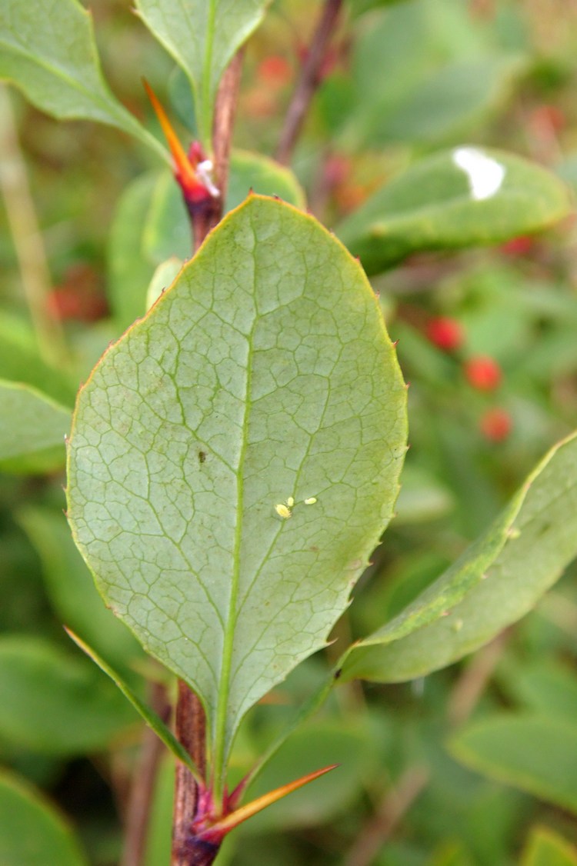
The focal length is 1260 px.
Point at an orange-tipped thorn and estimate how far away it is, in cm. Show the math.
Location: (258, 807)
Edges: (198, 837), (337, 764)
Size in the image = sqrt((337 - 198)^2 + (837 - 764)^2) = 157 px
Physical size ≈ 1.2 cm
Distance from the camera = focal length * physical size / size in the image = 1260 * 1.2 / 157 = 9.6 cm
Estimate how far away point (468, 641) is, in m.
0.108
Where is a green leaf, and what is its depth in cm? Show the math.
Location: (236, 455)
Edges: (215, 771), (284, 204)
Size in the image = sqrt((284 - 215)^2 + (771 - 204)^2) = 571 px
Physical size ≈ 4.3 cm
Distance from the camera = focal length * physical size / size in the image = 1260 * 4.3 / 571 = 9.5 cm
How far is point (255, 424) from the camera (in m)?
0.094
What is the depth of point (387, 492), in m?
0.096
